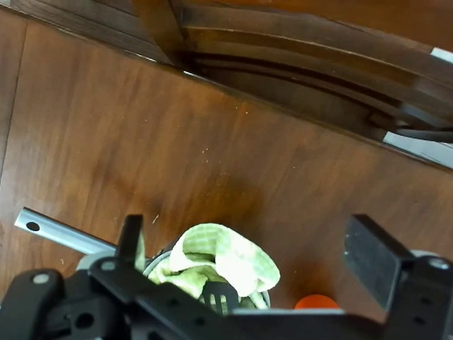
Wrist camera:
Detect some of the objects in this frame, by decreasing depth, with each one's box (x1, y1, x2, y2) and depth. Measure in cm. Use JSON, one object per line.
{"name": "orange round object", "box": [294, 294, 340, 309], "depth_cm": 48.4}
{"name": "green checkered cloth", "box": [148, 223, 280, 309], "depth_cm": 40.7}

